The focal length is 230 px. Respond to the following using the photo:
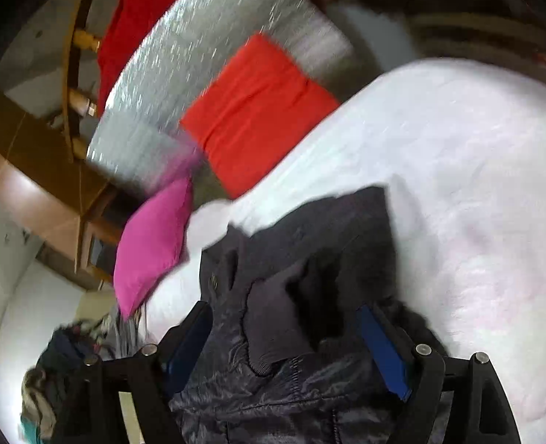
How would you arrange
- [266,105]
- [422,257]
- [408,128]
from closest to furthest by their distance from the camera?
[422,257], [408,128], [266,105]

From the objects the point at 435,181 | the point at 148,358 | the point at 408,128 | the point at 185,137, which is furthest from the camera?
the point at 185,137

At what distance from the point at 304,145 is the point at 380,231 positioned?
350 millimetres

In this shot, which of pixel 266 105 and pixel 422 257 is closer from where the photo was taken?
pixel 422 257

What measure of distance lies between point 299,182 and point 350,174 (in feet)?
0.369

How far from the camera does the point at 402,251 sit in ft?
0.598

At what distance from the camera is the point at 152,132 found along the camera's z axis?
691mm

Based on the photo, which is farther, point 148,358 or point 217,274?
point 217,274

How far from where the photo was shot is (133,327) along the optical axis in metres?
0.588

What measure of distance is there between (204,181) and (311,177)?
60.8 cm

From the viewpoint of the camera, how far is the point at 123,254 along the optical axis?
0.571 metres

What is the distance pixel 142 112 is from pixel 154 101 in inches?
2.36

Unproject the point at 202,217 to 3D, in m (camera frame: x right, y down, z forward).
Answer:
(-0.184, -0.014, 0.571)

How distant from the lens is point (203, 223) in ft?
1.790

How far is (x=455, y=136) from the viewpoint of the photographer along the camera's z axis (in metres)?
0.189

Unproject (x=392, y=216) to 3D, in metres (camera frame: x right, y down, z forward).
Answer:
(0.123, -0.007, 0.211)

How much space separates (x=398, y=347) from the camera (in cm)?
6.5

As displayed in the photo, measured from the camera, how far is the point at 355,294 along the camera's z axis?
6.14 inches

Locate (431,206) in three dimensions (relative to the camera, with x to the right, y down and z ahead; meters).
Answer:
(0.152, -0.018, 0.179)

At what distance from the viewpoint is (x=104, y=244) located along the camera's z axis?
771mm

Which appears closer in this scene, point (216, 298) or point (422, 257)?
point (422, 257)

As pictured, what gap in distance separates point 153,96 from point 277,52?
0.427 meters

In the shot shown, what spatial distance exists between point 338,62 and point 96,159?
0.973 m
